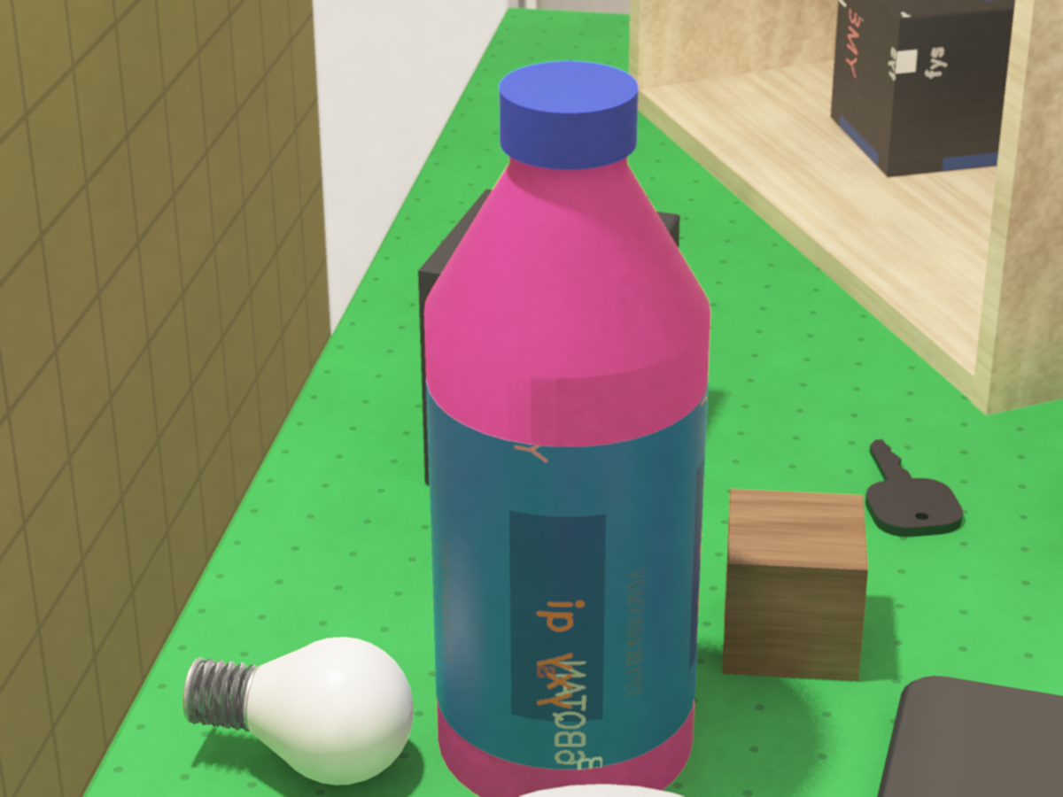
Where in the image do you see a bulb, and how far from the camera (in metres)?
[312,707], 0.522 metres

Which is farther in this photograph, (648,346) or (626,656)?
(626,656)

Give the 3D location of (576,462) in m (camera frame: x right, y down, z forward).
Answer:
(0.010, 0.014, 0.480)

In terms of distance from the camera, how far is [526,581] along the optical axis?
49.8 centimetres

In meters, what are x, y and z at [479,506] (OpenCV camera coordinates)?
(-0.012, 0.024, 0.494)

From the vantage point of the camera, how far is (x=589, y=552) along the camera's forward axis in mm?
493

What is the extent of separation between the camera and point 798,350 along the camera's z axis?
0.737 meters

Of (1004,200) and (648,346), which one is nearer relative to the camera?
(648,346)

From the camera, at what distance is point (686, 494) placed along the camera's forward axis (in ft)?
1.646

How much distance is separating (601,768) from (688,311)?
4.58 inches

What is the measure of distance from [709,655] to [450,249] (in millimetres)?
142

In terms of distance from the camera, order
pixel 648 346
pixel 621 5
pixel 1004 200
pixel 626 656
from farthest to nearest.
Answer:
1. pixel 621 5
2. pixel 1004 200
3. pixel 626 656
4. pixel 648 346

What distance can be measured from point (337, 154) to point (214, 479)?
2141 mm

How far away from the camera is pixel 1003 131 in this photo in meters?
0.658

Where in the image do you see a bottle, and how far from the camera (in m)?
(566,458), 0.480 m

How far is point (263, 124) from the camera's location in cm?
99.4

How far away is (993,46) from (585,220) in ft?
1.301

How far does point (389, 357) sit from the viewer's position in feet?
2.406

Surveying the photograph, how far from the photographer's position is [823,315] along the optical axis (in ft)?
2.488
